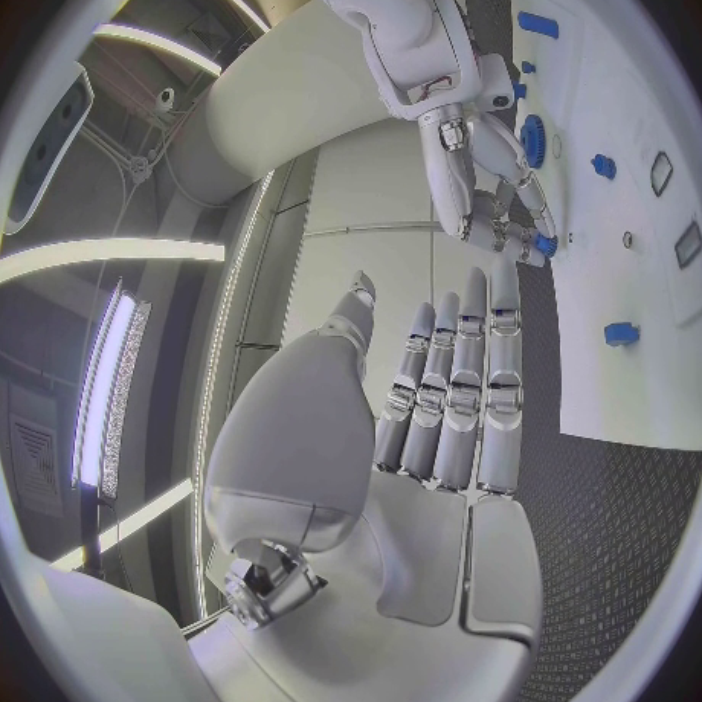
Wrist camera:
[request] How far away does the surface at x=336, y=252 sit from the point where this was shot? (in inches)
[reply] 42.1 inches
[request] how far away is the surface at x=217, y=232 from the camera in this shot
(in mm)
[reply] 1487 millimeters
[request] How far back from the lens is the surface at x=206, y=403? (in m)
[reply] 1.318 meters
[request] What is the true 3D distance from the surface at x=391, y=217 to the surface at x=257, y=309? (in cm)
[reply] 118.3 centimeters
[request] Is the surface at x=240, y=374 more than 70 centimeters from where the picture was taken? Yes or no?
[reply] yes
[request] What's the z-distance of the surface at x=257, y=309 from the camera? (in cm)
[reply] 159.0 centimeters
